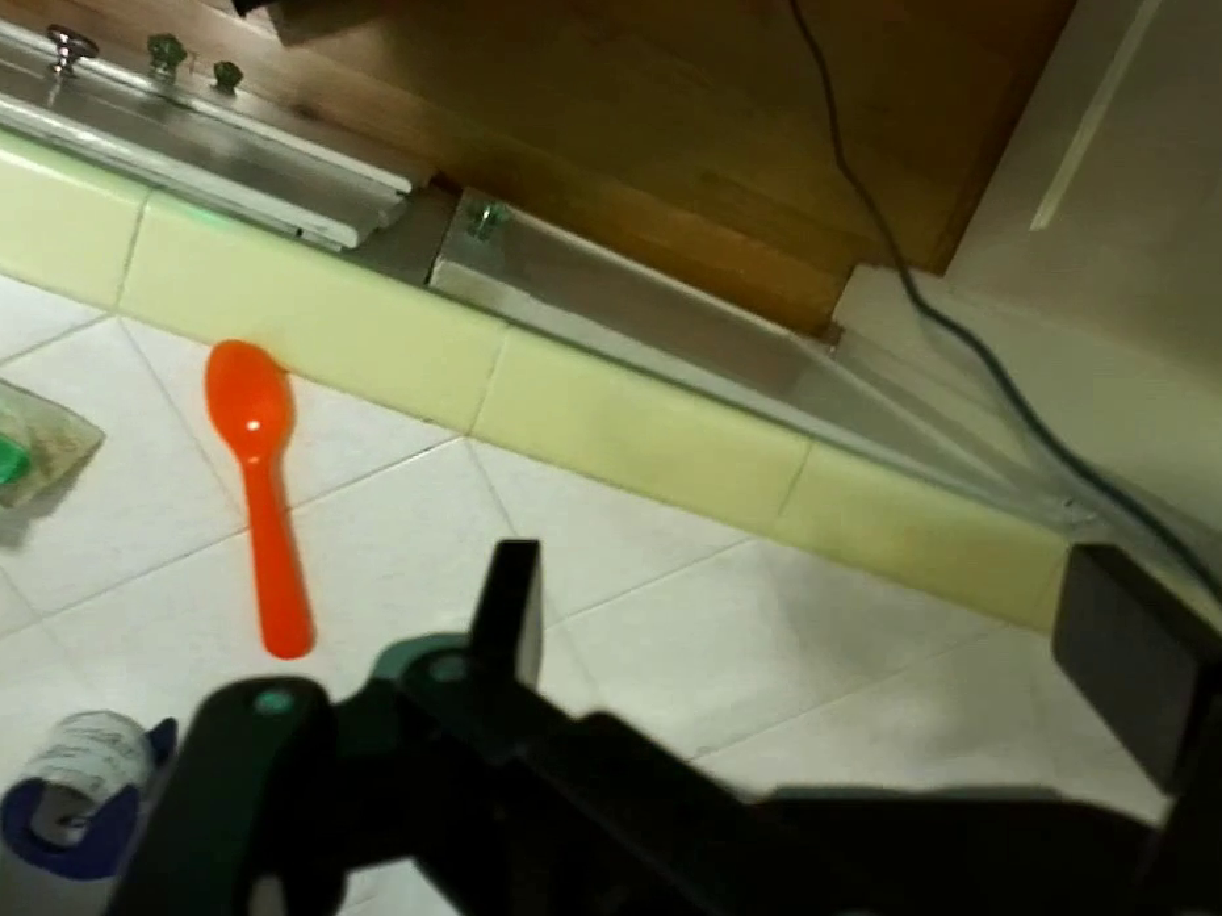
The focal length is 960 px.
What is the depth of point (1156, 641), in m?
0.132
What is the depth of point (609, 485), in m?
0.461
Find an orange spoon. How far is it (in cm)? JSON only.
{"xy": [250, 409], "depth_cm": 41.5}
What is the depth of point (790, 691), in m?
0.517
